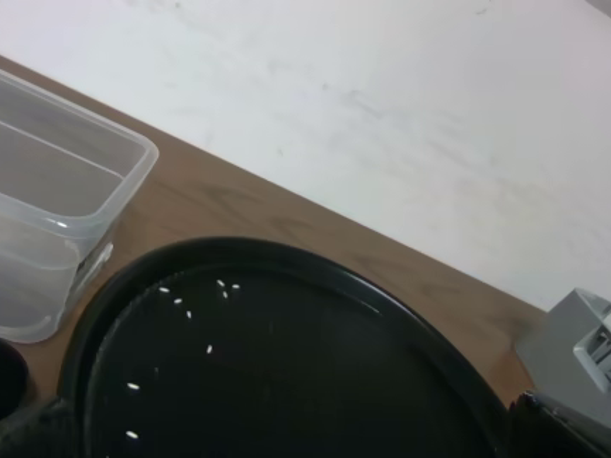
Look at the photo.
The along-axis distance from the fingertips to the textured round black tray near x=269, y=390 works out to 176 mm.
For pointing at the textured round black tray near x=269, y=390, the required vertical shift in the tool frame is down.
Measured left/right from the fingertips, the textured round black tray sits 17 mm to the left.
